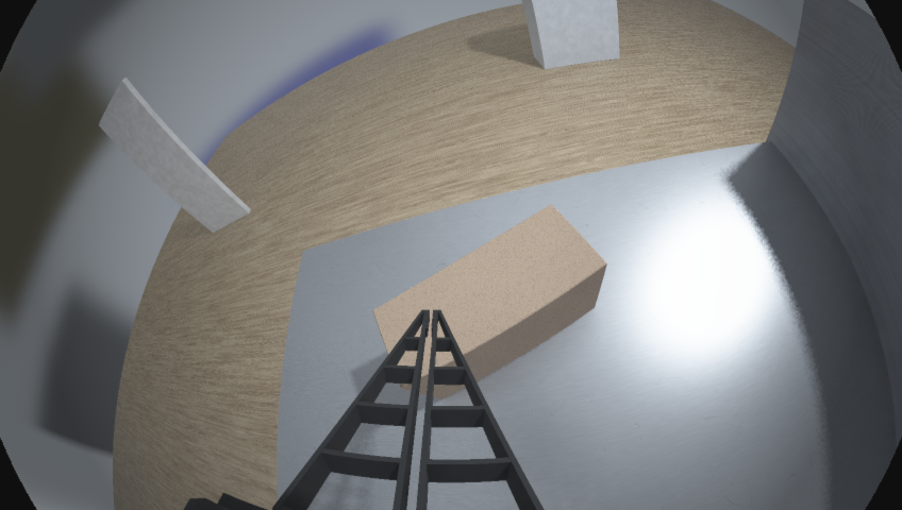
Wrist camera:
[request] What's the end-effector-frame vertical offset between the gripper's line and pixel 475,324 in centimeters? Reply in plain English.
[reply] About 2.9 cm down.
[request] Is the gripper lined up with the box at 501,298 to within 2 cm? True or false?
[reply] False
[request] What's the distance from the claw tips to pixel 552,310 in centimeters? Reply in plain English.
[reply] 10.2 cm.
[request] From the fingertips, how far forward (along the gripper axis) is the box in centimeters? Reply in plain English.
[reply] The box: 4.7 cm.
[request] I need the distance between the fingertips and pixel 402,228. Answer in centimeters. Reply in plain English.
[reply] It's 26.1 cm.
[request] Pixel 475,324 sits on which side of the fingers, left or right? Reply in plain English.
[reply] Right, judging by the image.
